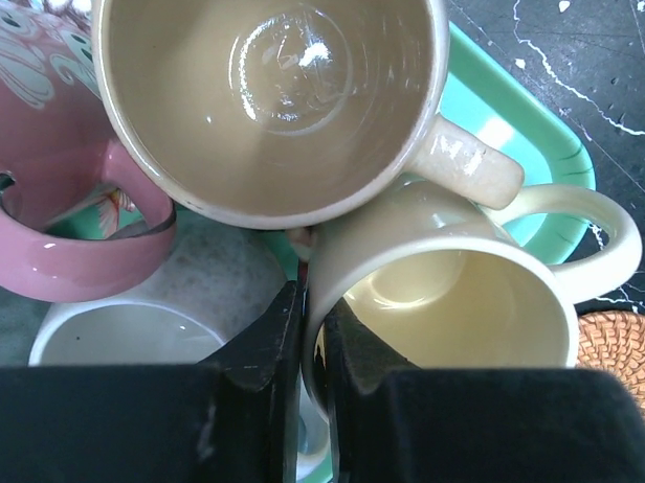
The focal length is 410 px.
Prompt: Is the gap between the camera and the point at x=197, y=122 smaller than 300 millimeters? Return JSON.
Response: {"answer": true}

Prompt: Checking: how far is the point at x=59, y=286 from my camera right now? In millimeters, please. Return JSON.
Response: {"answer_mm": 98}

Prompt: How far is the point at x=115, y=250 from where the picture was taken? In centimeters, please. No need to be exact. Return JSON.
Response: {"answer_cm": 10}

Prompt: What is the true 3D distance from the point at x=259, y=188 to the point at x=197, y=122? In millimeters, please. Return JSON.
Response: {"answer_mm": 33}

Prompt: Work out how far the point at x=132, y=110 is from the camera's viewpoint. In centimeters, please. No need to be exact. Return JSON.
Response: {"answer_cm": 11}

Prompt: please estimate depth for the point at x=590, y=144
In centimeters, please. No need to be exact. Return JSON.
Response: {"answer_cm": 19}

